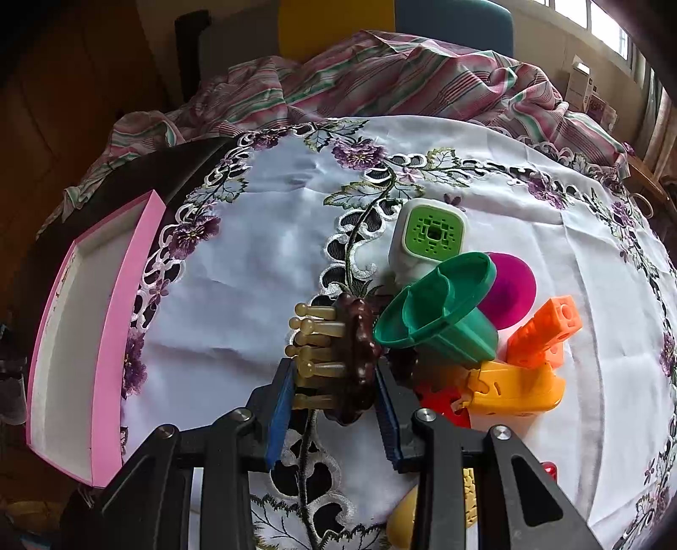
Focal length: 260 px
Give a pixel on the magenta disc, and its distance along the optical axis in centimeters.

508,292, 13.7 cm

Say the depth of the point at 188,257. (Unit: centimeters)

20.8

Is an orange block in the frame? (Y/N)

Y

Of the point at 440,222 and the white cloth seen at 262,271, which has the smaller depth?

point at 440,222

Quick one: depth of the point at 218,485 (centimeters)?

4.6

